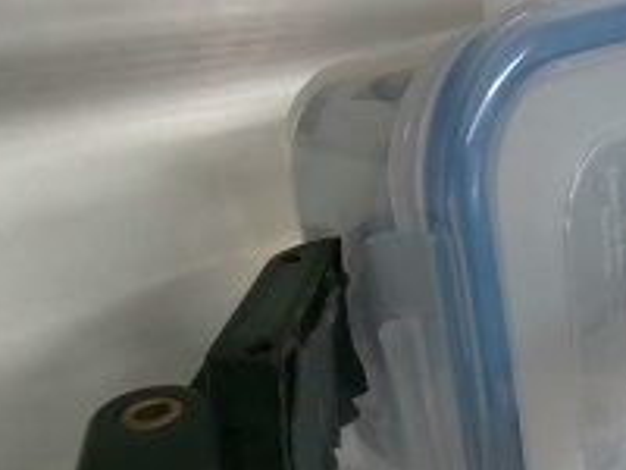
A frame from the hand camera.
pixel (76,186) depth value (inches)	5.6
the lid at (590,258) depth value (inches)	3.6
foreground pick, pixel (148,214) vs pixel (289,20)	pixel (148,214)
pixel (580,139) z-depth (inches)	3.4
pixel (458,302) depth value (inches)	3.2
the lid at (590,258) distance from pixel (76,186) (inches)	3.9
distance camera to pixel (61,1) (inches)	6.4
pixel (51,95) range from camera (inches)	5.9
